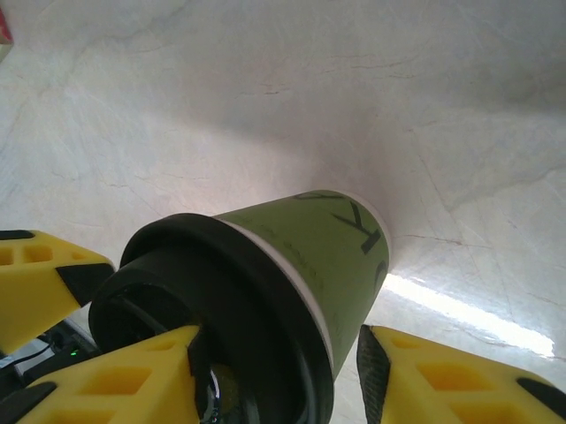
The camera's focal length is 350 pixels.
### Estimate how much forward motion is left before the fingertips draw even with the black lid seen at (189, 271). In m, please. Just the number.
0.010

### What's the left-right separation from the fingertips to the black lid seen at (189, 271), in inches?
left 1.0

